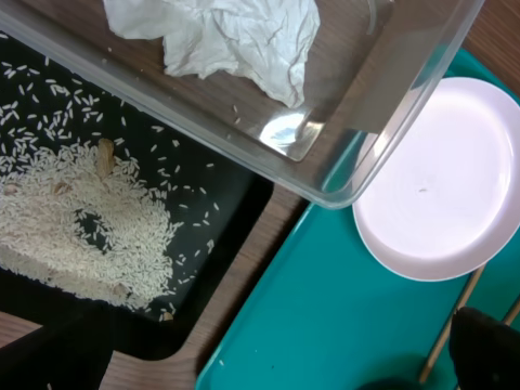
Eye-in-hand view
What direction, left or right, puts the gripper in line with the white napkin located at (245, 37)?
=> The white napkin located at (245, 37)? left.
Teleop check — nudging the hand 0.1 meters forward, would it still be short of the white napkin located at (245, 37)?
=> Yes
